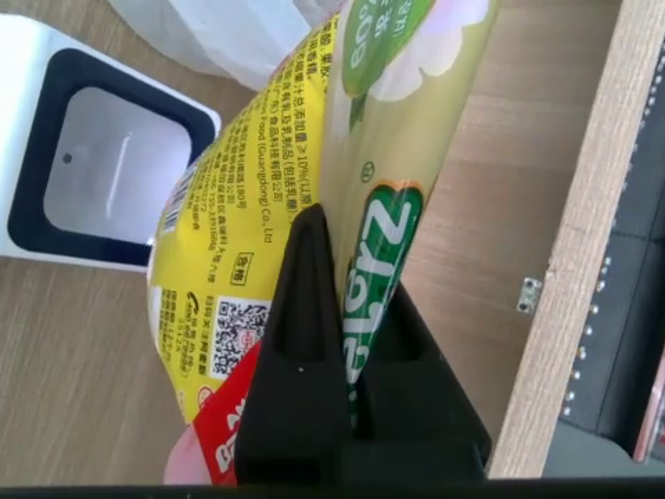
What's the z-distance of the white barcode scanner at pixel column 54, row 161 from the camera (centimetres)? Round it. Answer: approximately 17 cm
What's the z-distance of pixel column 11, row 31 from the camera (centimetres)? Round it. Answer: approximately 16 cm
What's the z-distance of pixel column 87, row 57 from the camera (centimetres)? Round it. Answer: approximately 17 cm
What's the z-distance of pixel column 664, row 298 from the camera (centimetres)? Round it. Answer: approximately 198 cm
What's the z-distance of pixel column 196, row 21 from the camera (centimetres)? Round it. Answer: approximately 22 cm
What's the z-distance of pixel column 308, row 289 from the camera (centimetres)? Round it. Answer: approximately 9 cm
